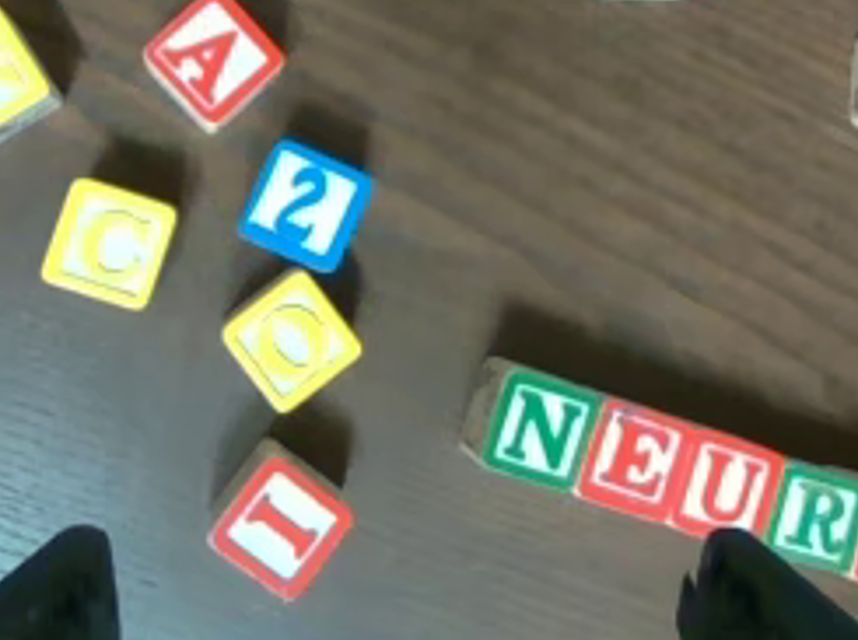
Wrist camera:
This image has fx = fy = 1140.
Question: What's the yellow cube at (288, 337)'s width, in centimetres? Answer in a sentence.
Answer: The yellow cube at (288, 337) is roughly 3.0 cm across.

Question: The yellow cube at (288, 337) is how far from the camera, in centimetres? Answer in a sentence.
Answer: From the viewpoint of this photo, the yellow cube at (288, 337) is 31.8 cm away.

